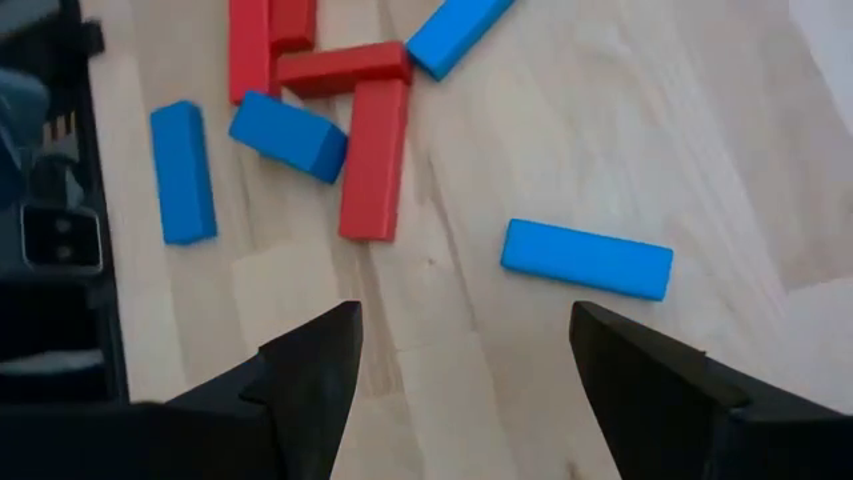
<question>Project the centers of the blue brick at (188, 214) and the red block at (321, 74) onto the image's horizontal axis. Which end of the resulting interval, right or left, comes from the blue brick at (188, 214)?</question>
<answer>left</answer>
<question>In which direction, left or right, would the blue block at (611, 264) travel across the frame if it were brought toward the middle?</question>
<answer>left</answer>
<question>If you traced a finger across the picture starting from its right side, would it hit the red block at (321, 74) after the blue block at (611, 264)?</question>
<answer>yes</answer>
